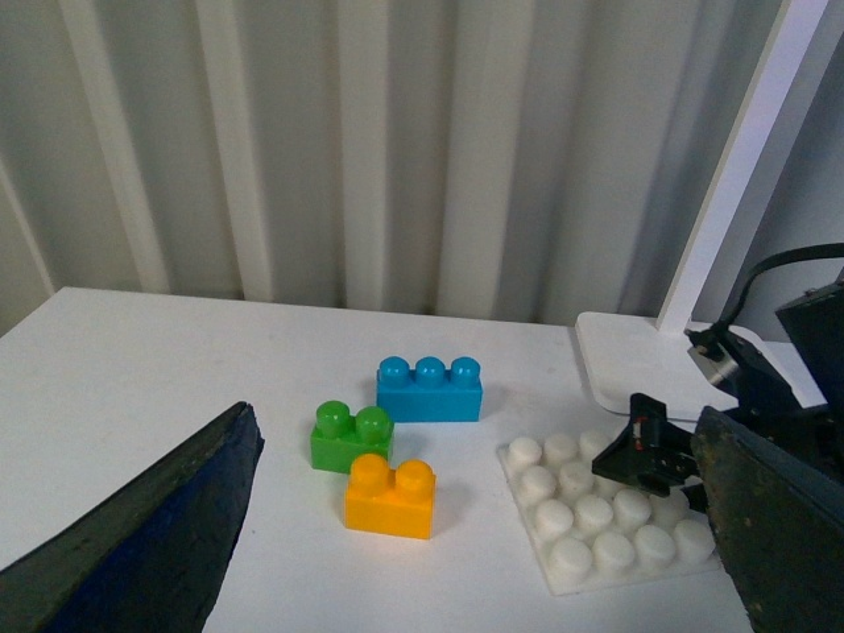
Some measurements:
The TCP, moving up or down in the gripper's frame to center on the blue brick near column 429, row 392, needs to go 22 centimeters down.
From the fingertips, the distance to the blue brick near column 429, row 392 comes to 38 centimeters.
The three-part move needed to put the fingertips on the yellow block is 3 centimeters left, 23 centimeters down and 18 centimeters forward.
